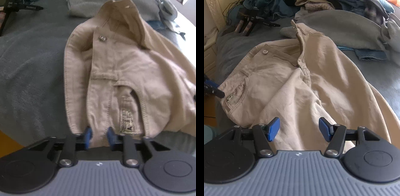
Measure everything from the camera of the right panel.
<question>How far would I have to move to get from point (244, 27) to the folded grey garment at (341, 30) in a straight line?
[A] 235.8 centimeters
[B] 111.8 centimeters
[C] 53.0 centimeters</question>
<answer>C</answer>
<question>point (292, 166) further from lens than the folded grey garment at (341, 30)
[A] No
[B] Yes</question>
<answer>A</answer>
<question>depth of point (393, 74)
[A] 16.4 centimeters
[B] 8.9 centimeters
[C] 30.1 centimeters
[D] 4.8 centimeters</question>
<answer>C</answer>
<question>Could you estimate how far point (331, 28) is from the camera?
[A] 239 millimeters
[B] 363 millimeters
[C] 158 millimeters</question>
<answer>B</answer>
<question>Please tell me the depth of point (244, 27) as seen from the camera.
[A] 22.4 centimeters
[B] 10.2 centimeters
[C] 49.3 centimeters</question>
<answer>C</answer>
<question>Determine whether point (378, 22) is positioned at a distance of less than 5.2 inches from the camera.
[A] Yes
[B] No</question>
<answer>B</answer>
